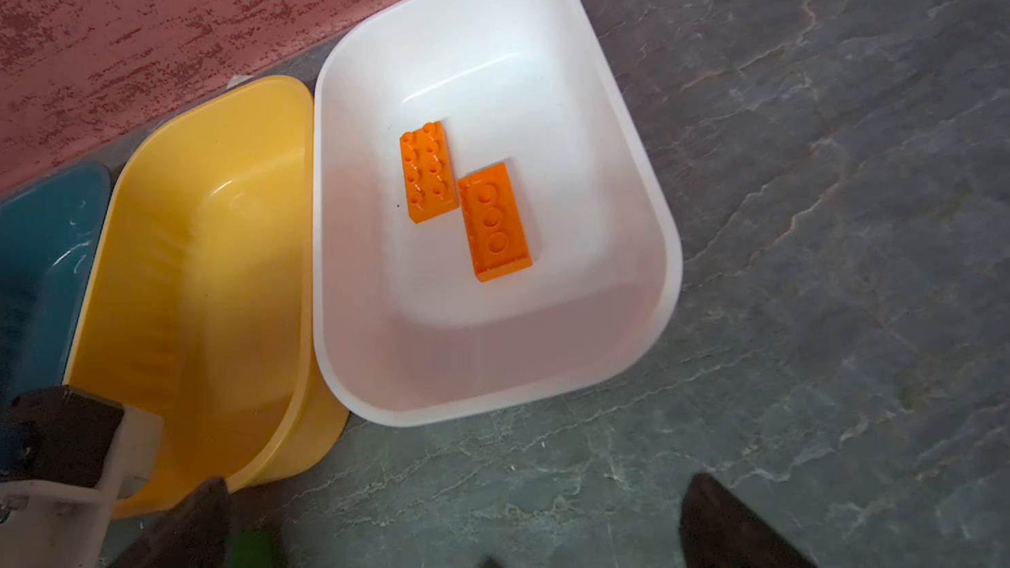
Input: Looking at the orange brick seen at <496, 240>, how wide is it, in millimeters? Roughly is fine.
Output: Roughly 31 mm.
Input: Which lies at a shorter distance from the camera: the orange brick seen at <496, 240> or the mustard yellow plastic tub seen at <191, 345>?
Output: The orange brick sits closer.
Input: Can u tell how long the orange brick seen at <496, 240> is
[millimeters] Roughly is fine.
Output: Somewhere around 64 mm.
